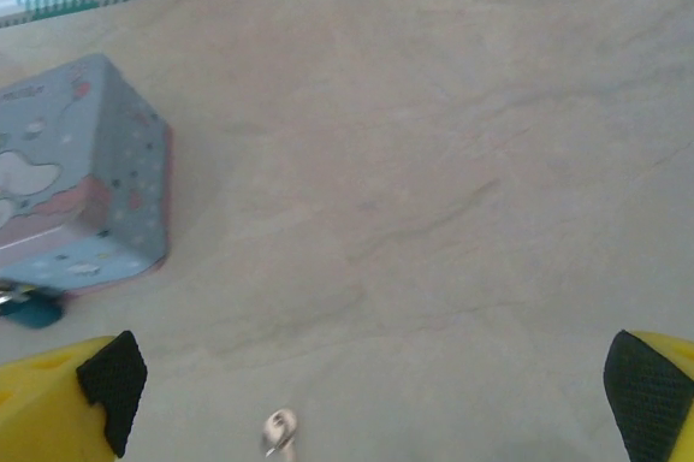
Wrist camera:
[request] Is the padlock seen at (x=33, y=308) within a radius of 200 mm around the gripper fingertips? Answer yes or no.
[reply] no
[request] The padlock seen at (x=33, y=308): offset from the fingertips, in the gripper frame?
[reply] left: 200 mm, down: 120 mm, forward: 149 mm
